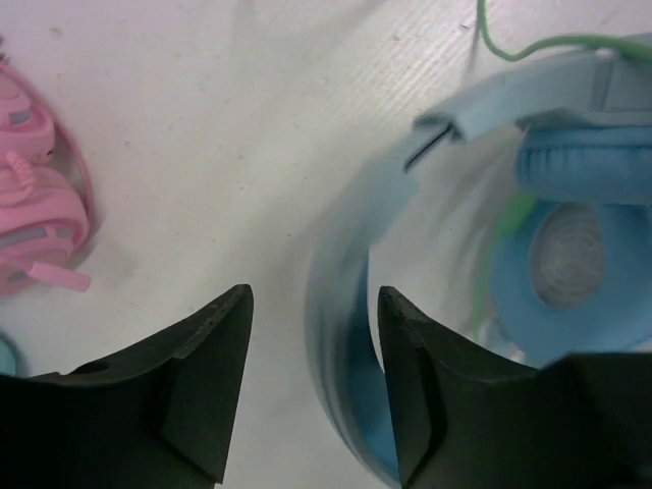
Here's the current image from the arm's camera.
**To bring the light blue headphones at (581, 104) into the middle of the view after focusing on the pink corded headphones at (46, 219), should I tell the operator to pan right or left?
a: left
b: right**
b

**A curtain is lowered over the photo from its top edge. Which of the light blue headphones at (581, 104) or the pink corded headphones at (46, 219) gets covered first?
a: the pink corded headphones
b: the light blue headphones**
b

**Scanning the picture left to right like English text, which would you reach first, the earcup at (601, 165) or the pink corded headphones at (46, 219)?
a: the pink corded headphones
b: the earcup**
a

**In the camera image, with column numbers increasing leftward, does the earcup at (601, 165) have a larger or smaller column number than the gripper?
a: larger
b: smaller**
b

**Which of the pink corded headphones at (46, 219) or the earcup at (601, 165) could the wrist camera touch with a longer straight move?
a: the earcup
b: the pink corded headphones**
b

